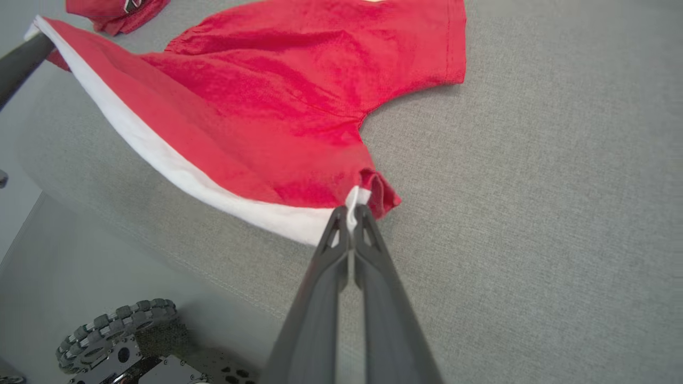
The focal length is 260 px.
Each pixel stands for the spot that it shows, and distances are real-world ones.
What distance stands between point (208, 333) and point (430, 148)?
0.284 metres

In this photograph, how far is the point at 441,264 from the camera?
0.737 ft

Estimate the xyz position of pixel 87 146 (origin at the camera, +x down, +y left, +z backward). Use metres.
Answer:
(-0.056, 0.323, -0.323)

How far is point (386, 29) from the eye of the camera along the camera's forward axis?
0.274 m

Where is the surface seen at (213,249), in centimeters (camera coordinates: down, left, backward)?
(6.1, 13.1, -26.9)

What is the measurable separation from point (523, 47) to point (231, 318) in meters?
0.411

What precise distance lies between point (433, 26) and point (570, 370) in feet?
1.078

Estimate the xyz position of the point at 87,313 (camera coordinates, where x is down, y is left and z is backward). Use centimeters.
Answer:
(14.6, 30.0, -29.6)

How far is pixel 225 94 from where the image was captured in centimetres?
27.0

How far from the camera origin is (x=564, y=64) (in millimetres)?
261

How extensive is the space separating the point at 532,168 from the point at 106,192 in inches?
18.11

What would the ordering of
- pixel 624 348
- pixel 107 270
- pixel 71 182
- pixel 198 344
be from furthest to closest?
1. pixel 71 182
2. pixel 107 270
3. pixel 198 344
4. pixel 624 348

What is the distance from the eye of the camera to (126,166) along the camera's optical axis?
0.305m

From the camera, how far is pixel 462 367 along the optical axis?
0.211 meters

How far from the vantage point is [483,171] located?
9.34 inches

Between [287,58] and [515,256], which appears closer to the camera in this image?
[515,256]

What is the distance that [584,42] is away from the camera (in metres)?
0.270

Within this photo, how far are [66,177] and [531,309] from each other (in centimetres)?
53.4

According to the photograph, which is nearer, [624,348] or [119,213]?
[624,348]

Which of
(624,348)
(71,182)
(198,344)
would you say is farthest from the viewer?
(71,182)

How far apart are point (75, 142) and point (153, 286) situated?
224 millimetres

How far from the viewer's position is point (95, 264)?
30.3 cm

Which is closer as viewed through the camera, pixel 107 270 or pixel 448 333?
pixel 448 333
